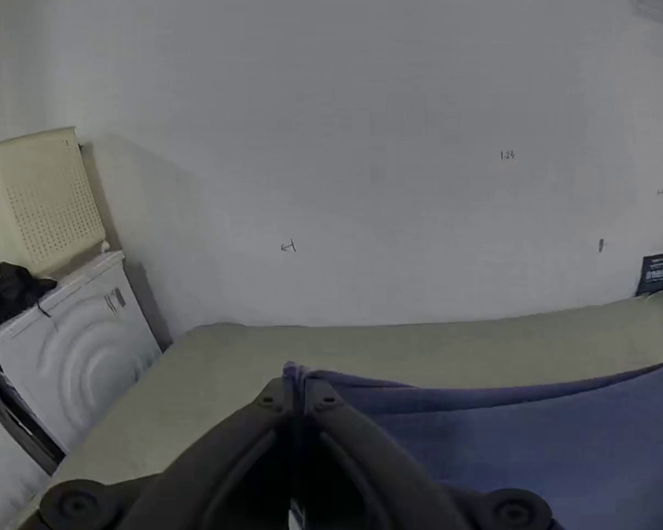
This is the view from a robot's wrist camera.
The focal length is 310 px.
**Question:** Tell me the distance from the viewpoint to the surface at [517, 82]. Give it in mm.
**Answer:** 614mm

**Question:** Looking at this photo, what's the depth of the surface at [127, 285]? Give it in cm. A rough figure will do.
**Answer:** 95cm

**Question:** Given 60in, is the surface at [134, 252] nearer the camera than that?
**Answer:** yes

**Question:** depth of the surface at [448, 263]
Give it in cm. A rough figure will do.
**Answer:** 85cm

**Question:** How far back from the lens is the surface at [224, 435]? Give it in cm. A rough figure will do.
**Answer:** 7cm

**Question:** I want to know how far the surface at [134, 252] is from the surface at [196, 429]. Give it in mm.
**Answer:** 757mm

